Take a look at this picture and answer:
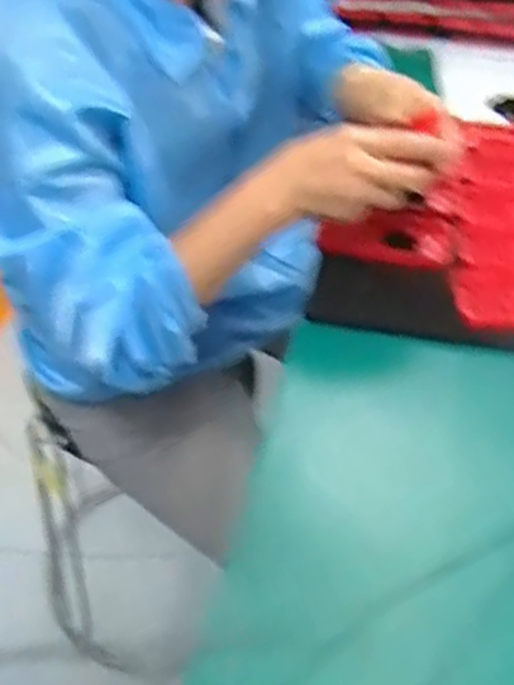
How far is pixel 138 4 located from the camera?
693mm

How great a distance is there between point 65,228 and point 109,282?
0.188 feet

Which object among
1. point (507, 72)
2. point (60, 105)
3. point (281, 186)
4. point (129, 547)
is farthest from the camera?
point (129, 547)

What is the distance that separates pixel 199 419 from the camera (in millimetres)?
902

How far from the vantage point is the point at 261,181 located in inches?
27.59

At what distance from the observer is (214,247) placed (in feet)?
2.392

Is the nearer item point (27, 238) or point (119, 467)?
point (27, 238)

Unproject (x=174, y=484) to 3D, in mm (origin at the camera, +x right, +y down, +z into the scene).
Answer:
(-87, 146, 906)

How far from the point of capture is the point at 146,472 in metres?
0.913

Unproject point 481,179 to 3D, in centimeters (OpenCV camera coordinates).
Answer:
(23.3, -17.0, 88.6)

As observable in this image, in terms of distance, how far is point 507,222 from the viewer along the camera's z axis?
2.735 feet

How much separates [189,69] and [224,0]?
82mm

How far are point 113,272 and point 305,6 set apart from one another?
1.361ft

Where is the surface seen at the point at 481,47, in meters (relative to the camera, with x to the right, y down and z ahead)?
(0.311, -0.409, 1.171)

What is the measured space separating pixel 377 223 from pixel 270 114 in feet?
0.559

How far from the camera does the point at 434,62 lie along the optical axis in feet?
3.807

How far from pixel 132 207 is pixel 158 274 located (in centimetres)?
6.1

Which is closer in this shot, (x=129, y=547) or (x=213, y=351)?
(x=213, y=351)

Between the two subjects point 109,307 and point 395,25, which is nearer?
point 109,307

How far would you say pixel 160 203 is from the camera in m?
0.786

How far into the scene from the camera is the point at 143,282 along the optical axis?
28.25 inches

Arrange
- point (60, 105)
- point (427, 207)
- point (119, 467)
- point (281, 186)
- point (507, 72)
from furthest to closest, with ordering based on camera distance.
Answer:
point (507, 72) → point (119, 467) → point (427, 207) → point (281, 186) → point (60, 105)

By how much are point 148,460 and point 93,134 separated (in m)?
0.373
